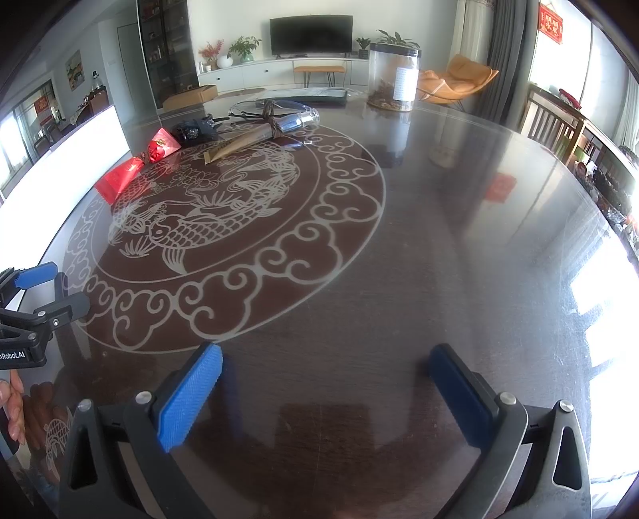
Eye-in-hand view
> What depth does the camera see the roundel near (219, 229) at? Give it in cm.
~16.4 centimetres.
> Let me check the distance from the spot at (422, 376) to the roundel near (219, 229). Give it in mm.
~158 millimetres.
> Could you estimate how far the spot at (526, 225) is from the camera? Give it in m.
~0.174 metres.
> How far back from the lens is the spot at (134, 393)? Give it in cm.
~9.5 centimetres.
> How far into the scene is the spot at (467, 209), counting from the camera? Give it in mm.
~180 millimetres.
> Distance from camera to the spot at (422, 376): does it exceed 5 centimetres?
Yes.
